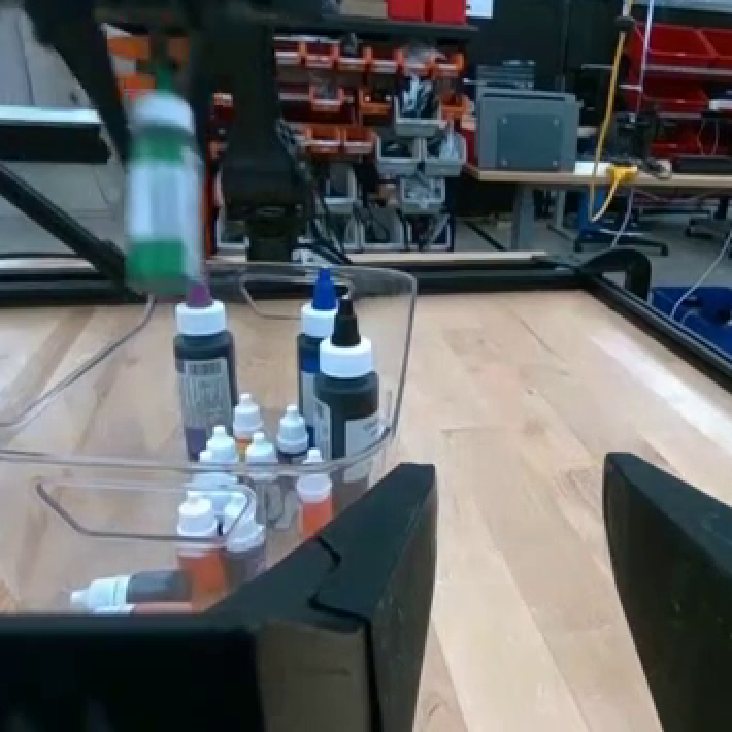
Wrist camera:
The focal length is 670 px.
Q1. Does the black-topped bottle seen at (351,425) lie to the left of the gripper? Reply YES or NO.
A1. YES

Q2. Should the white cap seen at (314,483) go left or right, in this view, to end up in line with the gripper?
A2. right

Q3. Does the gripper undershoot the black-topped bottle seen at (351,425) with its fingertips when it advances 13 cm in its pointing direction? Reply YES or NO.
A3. YES

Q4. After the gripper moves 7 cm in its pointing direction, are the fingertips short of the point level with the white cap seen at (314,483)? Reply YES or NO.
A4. YES

